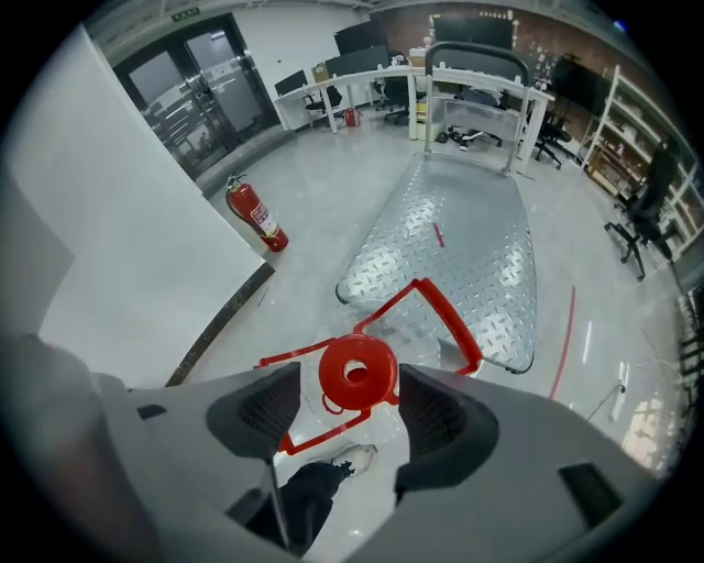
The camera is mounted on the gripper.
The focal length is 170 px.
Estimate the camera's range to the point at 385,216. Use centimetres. 61.0 centimetres
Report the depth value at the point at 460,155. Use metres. 1.106 metres
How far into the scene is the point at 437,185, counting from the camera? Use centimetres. 65.1 centimetres
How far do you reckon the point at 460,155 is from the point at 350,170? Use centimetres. 101.6 centimetres
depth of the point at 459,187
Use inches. 24.6 inches
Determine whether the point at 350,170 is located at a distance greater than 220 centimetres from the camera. no
